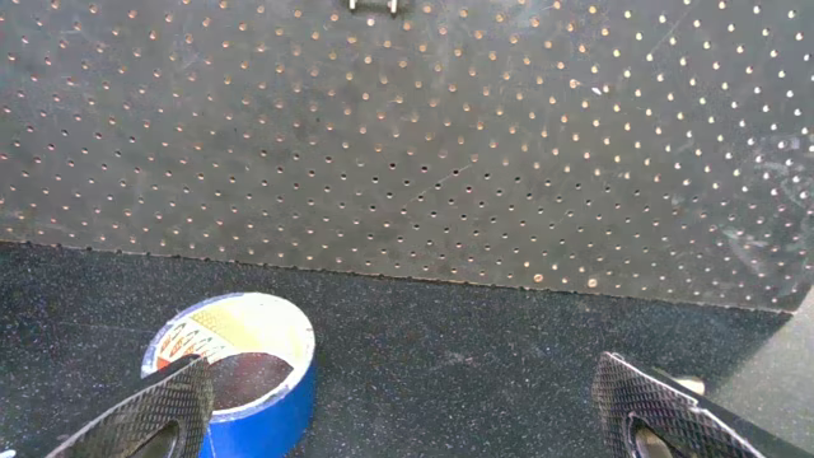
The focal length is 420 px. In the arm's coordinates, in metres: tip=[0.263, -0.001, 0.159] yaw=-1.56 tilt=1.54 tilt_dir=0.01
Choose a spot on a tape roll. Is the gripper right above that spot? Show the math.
Tape roll: at (244, 325)
Where the gripper would land: below the picture
Error right in the picture: about -0.095 m
Error up in the picture: about 0.134 m
Picture right, in the arm's axes = (cos(yaw), sin(yaw)) = (cos(-1.56), sin(-1.56)) = (0.011, -1.000)
Picture up, in the arm's axes = (-sin(yaw), cos(yaw)) = (1.000, 0.011)
Move = error right * picture right + error up * picture up = -0.095 * (0.011, -1.000) + 0.134 * (1.000, 0.011) = (0.133, 0.096) m
New position = tip + move = (0.263, -0.001) + (0.133, 0.096) = (0.396, 0.095) m
Distance to move = sqrt(0.133^2 + 0.096^2) = 0.164 m
Lined up (within 0.02 m)? 0.164 >= 0.02, so no
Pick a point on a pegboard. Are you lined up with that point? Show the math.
Pegboard: at (555, 145)
Where the gripper would land: below the picture
Error right in the picture: about 0.117 m
Error up in the picture: about 0.249 m
Picture right, in the arm's axes = (cos(yaw), sin(yaw)) = (cos(-1.56), sin(-1.56)) = (0.011, -1.000)
Picture up, in the arm's axes = (-sin(yaw), cos(yaw)) = (1.000, 0.011)
Move = error right * picture right + error up * picture up = 0.117 * (0.011, -1.000) + 0.249 * (1.000, 0.011) = (0.250, -0.114) m
New position = tip + move = (0.263, -0.001) + (0.250, -0.114) = (0.513, -0.115) m
Distance to move = sqrt(0.250^2 + (-0.114)^2) = 0.275 m
Lined up (within 0.02 m)? 0.275 >= 0.02, so no
